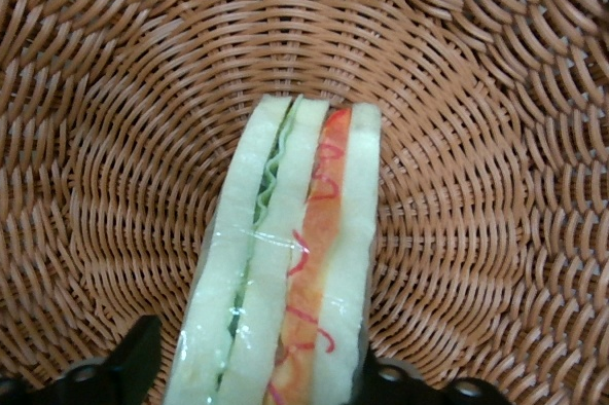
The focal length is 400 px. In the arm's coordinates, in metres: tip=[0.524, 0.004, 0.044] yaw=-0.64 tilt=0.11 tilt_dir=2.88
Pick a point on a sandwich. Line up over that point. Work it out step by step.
Sandwich: pixel (285, 279)
Where the gripper would land: (253, 329)
Gap right in the image ≈ 0.017 m
Gap up in the image ≈ 0.039 m
Image right, in the arm's axes = (cos(yaw), sin(yaw)) = (cos(-0.64), sin(-0.64)) = (0.802, -0.597)
Image up, in the arm's axes = (-sin(yaw), cos(yaw)) = (0.597, 0.802)
Move = gap right × image right + gap up × image up = 0.017 × (0.802, -0.597) + 0.039 × (0.597, 0.802) = (0.037, 0.021) m
New position = tip + move = (0.524, 0.004) + (0.037, 0.021) = (0.561, 0.025) m
Distance to move = √(0.037² + 0.021²) = 0.043 m
Lined up before moving (within 0.02 m)? 0.043 ≥ 0.02, so no
